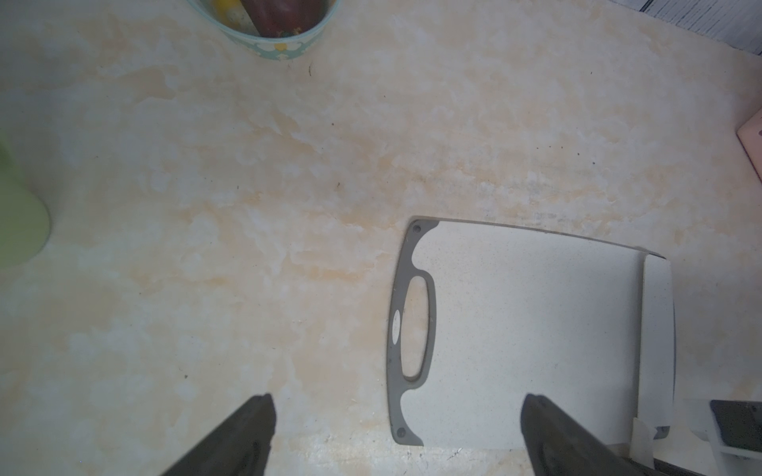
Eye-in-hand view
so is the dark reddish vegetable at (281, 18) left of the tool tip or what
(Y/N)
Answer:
Y.
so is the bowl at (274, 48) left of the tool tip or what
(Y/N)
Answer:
Y.
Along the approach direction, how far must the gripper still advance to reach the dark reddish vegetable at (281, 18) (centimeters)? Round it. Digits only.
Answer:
19
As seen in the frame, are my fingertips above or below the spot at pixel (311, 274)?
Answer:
Below.
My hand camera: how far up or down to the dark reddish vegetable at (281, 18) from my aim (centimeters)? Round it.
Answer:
up by 14
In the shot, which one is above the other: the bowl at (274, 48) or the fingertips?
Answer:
The bowl at (274, 48).
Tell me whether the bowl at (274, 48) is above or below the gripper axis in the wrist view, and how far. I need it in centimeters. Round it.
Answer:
up by 12
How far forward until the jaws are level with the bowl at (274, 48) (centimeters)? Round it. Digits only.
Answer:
19
